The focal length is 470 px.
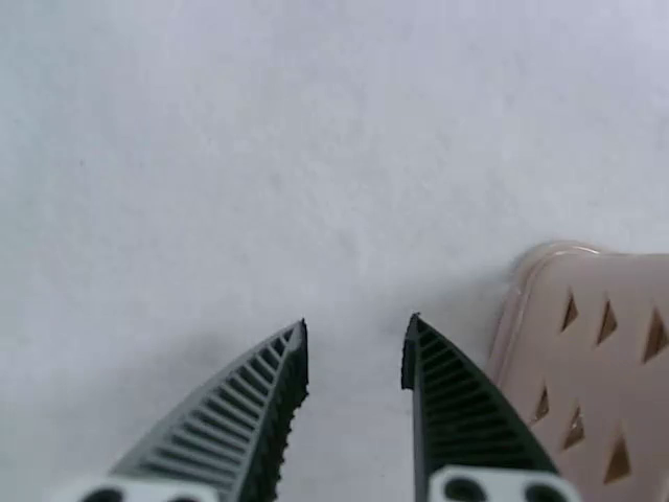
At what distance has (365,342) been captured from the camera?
0.16m

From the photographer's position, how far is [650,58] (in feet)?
0.54

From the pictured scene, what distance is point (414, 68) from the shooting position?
15.8cm

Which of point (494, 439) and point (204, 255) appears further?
point (204, 255)

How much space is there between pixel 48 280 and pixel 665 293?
0.17 meters

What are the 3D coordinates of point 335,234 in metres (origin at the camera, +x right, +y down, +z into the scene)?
(0.000, -0.005, 0.158)

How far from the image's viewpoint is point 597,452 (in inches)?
4.14

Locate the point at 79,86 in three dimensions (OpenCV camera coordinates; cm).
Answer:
(-8.0, -5.2, 14.9)

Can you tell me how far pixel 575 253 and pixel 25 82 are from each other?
0.607ft

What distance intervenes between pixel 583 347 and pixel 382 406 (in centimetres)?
6.8

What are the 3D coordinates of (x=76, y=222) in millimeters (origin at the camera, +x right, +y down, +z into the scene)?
(-82, -9, 150)

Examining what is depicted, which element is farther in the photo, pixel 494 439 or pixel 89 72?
pixel 89 72

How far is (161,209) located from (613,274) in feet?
0.43

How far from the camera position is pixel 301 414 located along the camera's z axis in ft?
0.52

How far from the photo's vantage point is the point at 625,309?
0.11 m

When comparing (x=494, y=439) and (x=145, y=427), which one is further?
(x=145, y=427)

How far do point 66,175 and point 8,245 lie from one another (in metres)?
0.03

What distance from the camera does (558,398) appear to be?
125 millimetres

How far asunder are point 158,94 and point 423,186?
0.09 meters

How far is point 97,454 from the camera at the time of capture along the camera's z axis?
6.00 inches

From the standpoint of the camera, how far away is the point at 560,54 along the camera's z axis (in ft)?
0.53
